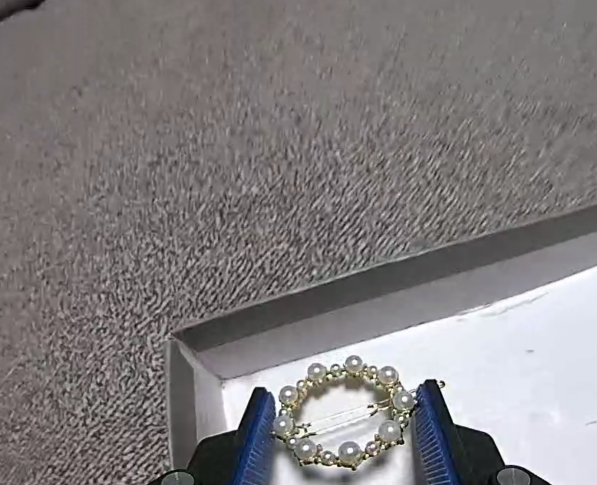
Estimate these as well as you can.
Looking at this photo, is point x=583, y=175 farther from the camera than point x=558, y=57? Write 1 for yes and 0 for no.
0
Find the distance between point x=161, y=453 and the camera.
13.1 centimeters.
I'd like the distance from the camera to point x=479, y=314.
14.2 centimeters.
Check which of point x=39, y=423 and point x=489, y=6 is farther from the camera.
Point x=489, y=6.
